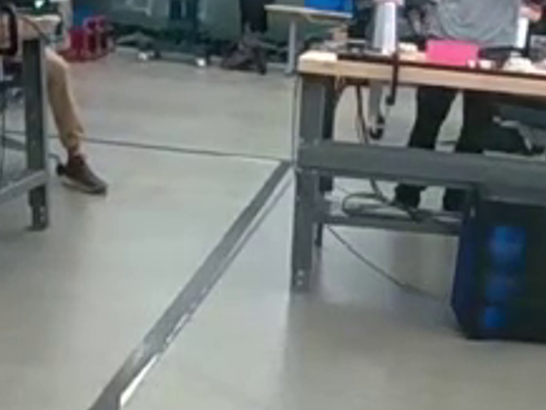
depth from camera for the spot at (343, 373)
2.33 meters

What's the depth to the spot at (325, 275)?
3.07 meters

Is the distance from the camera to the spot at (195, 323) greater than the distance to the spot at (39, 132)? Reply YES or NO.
NO

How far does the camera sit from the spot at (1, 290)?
2.80 meters

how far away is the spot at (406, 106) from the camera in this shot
2.91 meters

